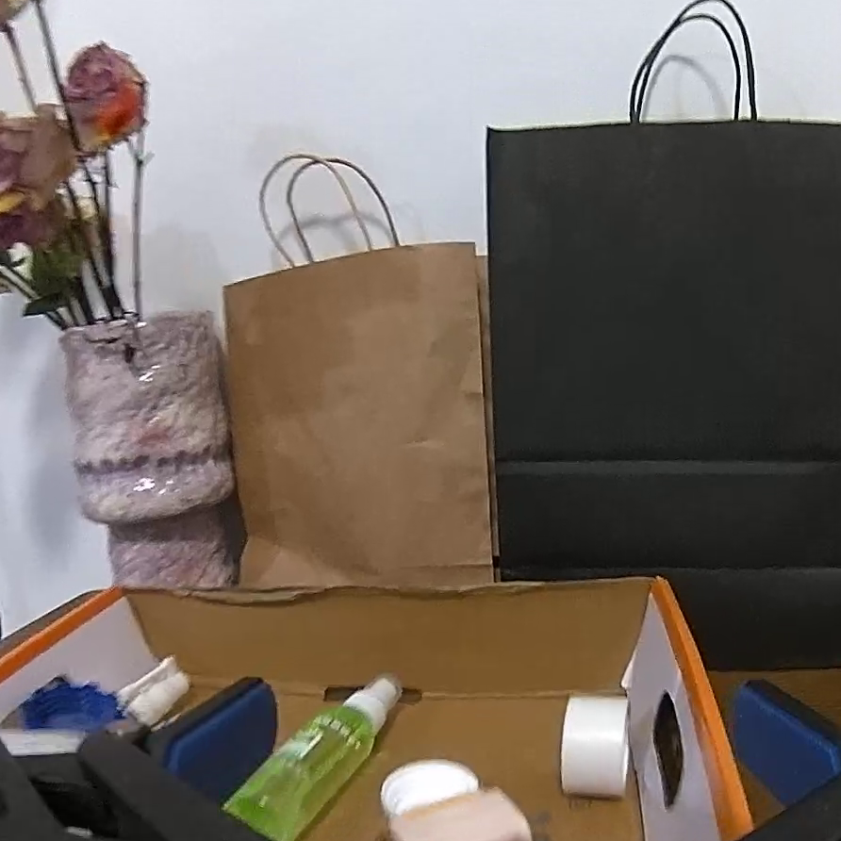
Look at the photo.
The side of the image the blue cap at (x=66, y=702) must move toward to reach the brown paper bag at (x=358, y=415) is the right.
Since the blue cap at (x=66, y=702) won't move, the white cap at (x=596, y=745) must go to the left in the image to meet it.
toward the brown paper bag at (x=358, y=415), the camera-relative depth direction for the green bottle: farther
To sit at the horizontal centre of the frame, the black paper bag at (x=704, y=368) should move left.
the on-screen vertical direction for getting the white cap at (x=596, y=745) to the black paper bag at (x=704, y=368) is up
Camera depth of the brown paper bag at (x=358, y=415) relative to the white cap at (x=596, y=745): farther.
